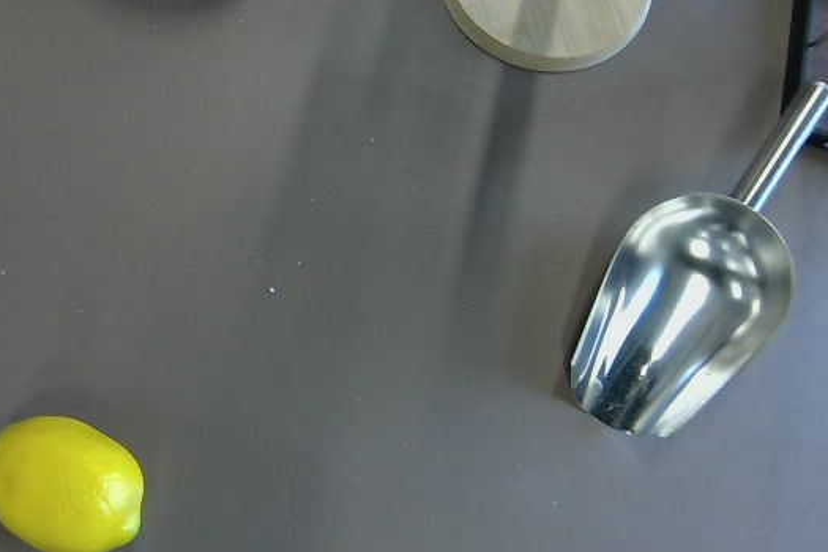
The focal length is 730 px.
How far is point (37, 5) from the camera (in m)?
0.506
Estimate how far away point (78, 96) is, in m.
0.486
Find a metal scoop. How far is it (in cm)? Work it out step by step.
Pixel: (696, 289)
Opposite edges: (662, 204), (780, 322)
Size in pixels = √((780 - 662)² + (322 - 204)²) = 167 px
True size ≈ 9.1 cm
Distance from the camera = focal length · true size / size in pixels = 730 · 9.1 / 167 = 39.8 cm
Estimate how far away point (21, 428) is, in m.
0.382
